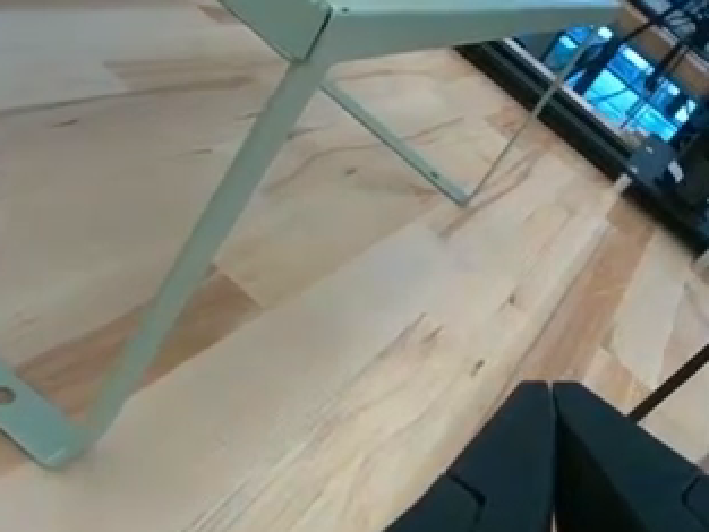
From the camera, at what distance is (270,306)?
31.9 centimetres

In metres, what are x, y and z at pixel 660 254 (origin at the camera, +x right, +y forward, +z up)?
(0.261, 0.594, 0.010)

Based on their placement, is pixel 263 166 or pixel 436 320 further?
pixel 436 320

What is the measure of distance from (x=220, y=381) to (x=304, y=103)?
151mm

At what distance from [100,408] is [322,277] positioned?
147 millimetres

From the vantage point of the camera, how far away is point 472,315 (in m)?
0.39

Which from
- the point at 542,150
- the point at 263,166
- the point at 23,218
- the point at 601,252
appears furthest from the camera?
the point at 542,150

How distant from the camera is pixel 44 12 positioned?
0.40m

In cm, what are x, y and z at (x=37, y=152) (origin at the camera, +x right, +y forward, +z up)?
(-12.5, 32.5, 4.5)

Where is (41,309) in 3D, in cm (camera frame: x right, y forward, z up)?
(-10.6, 27.6, -1.5)

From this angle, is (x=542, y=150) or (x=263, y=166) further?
(x=542, y=150)

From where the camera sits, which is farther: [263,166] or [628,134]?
[628,134]

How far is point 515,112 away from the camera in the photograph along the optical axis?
2.206 ft

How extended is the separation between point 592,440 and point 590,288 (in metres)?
0.42

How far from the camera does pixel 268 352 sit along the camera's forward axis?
0.987 feet

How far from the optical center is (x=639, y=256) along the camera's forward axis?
56.6cm

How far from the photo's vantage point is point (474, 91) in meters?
0.65

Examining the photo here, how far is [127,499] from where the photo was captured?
0.771 ft

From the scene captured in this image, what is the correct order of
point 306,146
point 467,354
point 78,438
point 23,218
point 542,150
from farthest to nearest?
point 542,150 → point 306,146 → point 467,354 → point 23,218 → point 78,438

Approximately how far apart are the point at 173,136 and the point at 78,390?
0.16 metres

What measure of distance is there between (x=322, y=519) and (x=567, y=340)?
0.21 metres

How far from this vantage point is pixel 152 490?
0.794 feet

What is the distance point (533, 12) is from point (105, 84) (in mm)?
221
